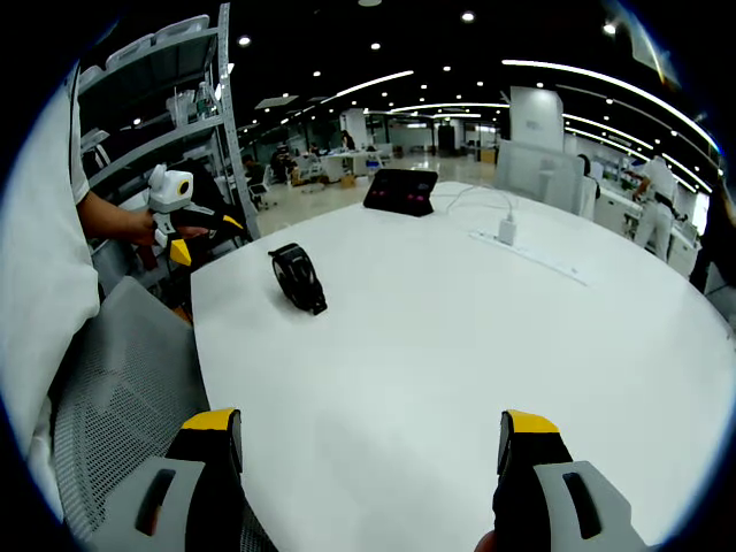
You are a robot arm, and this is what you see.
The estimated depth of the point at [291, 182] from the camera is 184in.
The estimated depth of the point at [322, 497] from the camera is 6in.
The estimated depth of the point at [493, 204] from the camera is 26in.
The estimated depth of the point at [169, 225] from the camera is 10in.
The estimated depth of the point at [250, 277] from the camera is 18in.
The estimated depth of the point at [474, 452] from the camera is 6in.
